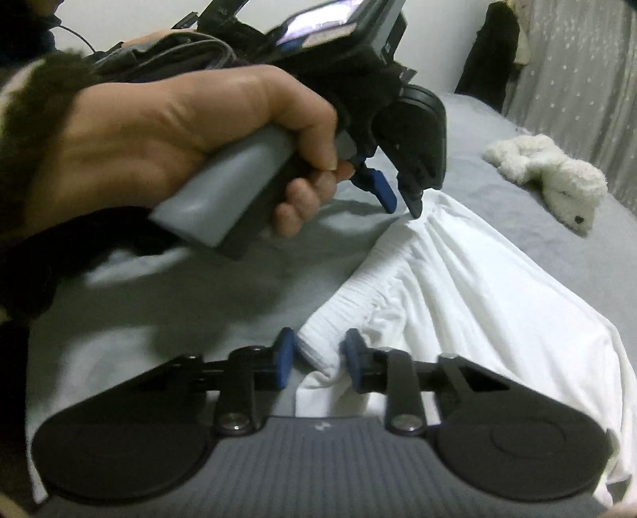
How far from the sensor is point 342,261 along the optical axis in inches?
8.53

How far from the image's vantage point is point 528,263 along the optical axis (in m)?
0.253

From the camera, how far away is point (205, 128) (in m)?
0.098

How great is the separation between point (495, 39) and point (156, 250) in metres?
2.559

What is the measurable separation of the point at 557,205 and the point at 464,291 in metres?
0.354

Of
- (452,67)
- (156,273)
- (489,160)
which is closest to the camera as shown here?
(156,273)

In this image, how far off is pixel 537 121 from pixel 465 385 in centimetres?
251.9

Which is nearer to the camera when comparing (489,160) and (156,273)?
(156,273)

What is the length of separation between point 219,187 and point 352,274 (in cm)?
12.3

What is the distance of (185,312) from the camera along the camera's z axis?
0.163 metres

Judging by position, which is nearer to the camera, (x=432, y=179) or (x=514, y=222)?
(x=432, y=179)

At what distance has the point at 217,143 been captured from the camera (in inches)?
4.20

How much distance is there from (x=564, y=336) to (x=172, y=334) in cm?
29.8

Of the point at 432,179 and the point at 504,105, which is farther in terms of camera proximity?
the point at 504,105

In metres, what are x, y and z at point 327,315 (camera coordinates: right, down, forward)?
(0.004, 0.028, 0.165)

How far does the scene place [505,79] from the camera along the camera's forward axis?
168.6 centimetres

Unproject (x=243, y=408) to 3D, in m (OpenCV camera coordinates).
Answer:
(-0.018, 0.032, 0.060)

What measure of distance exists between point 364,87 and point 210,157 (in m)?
0.086

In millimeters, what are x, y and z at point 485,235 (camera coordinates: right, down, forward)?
(169, -30, 270)

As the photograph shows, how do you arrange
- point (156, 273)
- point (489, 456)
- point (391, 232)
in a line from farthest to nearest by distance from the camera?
point (391, 232), point (156, 273), point (489, 456)

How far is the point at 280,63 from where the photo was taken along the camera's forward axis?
12.4cm

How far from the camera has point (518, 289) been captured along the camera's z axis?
222 millimetres

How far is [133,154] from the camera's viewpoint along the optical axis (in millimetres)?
91
